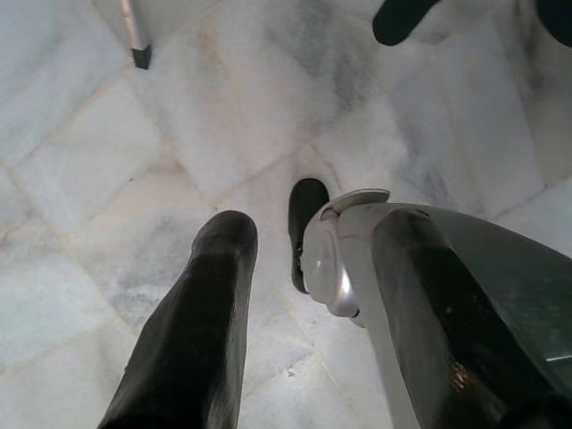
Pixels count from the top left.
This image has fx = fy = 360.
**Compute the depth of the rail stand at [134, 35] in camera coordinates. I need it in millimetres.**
approximately 542 millimetres

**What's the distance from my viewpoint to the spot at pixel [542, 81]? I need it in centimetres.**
approximately 61.1 centimetres

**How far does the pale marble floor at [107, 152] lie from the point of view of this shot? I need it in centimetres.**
approximately 60.5 centimetres

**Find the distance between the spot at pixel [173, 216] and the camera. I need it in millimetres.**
approximately 615 millimetres

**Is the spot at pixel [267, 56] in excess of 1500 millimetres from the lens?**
nope

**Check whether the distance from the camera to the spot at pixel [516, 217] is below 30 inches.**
yep

